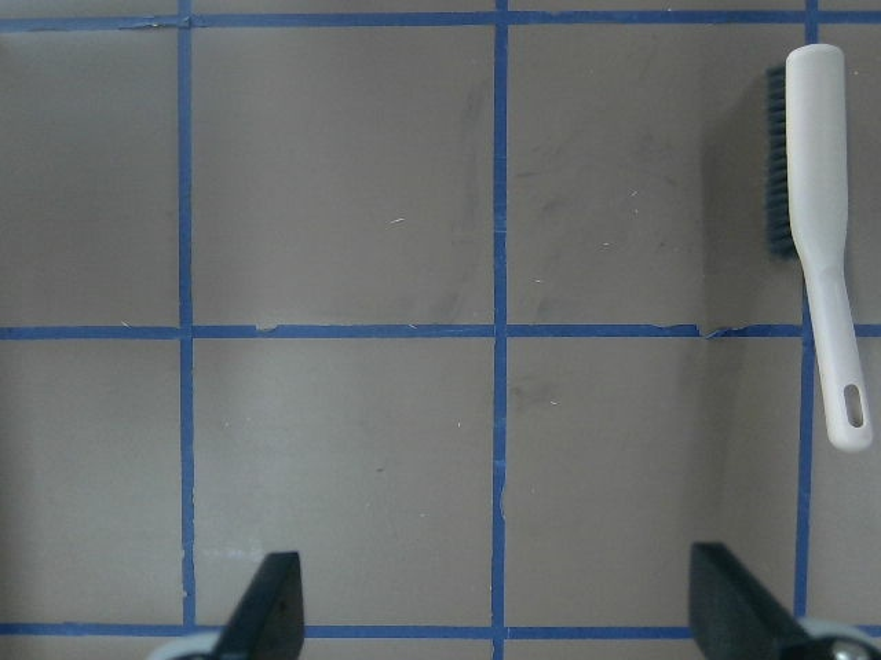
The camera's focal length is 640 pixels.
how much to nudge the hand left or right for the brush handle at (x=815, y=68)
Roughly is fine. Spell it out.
Nine inches right.
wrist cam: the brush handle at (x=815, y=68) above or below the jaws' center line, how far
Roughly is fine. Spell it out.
Eight inches up.
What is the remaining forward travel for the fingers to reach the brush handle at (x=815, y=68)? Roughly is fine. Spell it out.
Twelve inches.
